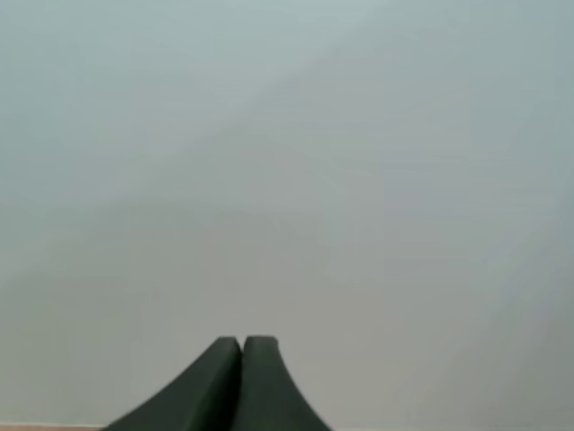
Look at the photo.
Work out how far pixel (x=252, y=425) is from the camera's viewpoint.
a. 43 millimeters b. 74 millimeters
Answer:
b.
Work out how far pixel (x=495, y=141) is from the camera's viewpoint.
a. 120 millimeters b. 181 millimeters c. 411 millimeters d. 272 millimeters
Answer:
c.
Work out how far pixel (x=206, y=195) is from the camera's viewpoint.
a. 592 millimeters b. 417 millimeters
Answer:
b.
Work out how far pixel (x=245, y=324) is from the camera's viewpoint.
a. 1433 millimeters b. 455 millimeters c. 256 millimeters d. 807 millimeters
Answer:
b.
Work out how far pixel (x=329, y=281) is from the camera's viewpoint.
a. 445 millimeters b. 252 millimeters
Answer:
a.
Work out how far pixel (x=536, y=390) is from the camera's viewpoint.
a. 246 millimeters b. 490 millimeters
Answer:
b.
